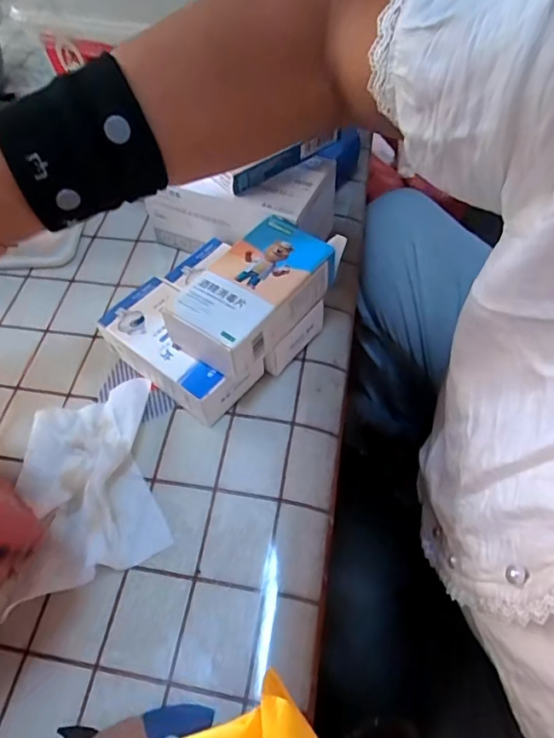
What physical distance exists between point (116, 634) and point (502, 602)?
0.198m

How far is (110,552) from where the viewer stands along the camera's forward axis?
28.2 cm

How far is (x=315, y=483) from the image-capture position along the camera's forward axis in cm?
31.2

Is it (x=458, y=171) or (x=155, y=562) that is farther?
(x=155, y=562)

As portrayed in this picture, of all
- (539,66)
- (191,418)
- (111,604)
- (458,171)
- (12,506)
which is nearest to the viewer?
(539,66)

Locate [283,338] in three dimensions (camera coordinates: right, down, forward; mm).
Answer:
(4, -19, 324)

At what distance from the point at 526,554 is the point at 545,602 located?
0.025m

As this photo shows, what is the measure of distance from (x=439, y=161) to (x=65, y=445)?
26.7 cm

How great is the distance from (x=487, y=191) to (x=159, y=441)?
0.769 ft

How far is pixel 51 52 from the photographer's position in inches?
18.88

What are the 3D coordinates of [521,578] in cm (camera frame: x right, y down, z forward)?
(11.0, 9.4, 22.7)

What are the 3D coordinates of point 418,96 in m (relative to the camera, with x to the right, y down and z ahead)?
(0.058, -0.111, 0.206)

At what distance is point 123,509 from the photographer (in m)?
0.305

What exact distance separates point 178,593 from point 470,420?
0.187 meters

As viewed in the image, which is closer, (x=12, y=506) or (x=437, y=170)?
(x=437, y=170)

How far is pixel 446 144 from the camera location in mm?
210

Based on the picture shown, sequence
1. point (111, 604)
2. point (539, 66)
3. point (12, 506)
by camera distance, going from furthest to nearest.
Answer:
point (111, 604)
point (12, 506)
point (539, 66)

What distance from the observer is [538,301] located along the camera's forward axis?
0.678 ft

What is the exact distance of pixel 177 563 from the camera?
0.288 metres

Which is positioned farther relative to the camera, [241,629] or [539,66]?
[241,629]

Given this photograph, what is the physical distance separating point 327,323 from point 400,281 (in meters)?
0.203

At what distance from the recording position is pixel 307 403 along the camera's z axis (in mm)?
337

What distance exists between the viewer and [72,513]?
301mm
